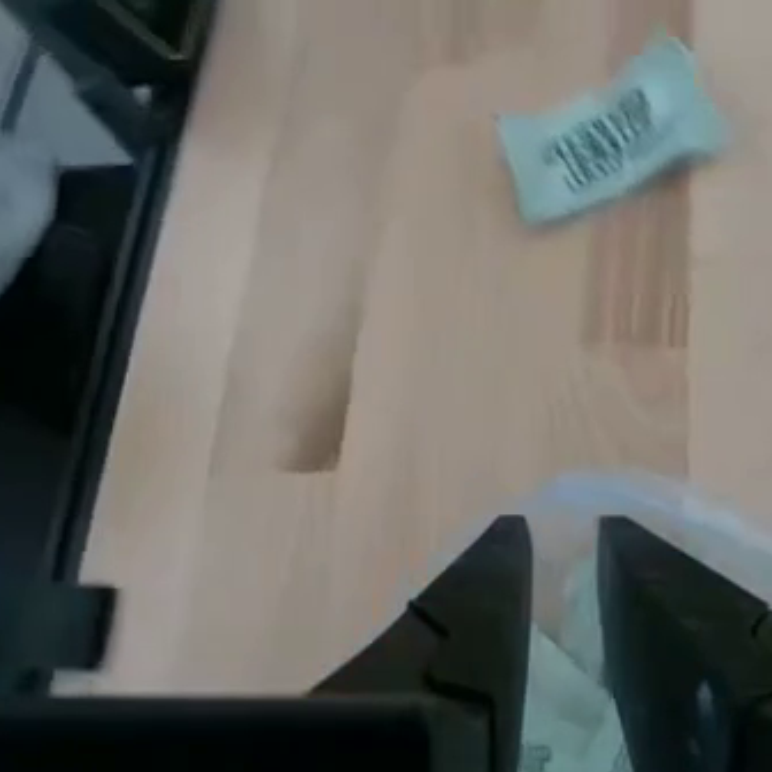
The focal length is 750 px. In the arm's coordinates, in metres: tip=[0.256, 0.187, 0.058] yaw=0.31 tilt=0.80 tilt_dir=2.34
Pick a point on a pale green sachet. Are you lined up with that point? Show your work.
Pale green sachet: at (637, 127)
Going straight down, the gripper lands at: (656, 594)
Offset right in the picture ≈ 0.005 m (as if seen from straight overhead; perspective puts the point's pixel left of the landing spot)
Offset up in the picture ≈ 0.124 m
Picture right, in the arm's axes = (cos(yaw), sin(yaw)) = (cos(0.31), sin(0.31)) = (0.952, 0.305)
Picture up, in the arm's axes = (-sin(yaw), cos(yaw)) = (-0.305, 0.952)
Move = offset right × picture right + offset up × picture up = 0.005 × (0.952, 0.305) + 0.124 × (-0.305, 0.952) = (-0.033, 0.120) m
Goal = tip + move = (0.256, 0.187) + (-0.033, 0.120) = (0.223, 0.307) m
Length of the move = √((-0.033)² + 0.120²) = 0.124 m
Lined up (within 0.02 m)? 0.124 ≥ 0.02, so no
